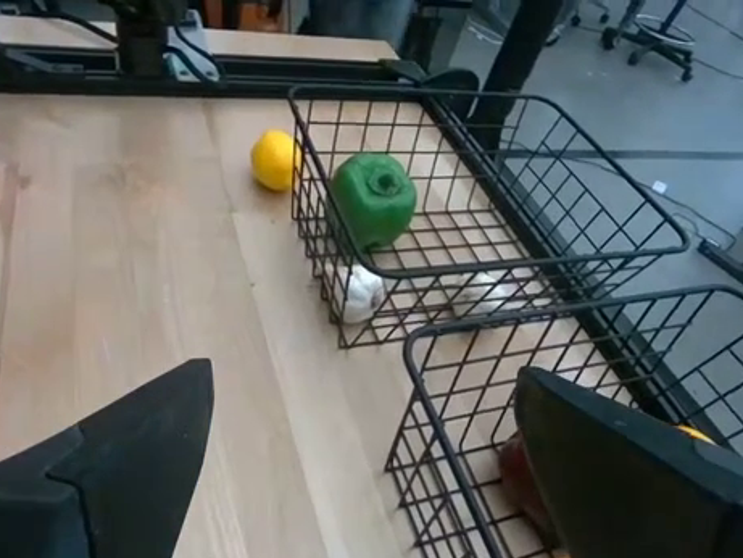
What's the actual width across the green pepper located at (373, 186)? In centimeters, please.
6.7
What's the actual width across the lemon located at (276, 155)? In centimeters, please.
4.9
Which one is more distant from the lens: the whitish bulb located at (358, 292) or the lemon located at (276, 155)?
lemon
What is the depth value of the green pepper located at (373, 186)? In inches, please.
17.9
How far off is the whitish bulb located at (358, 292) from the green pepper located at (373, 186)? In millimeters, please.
101
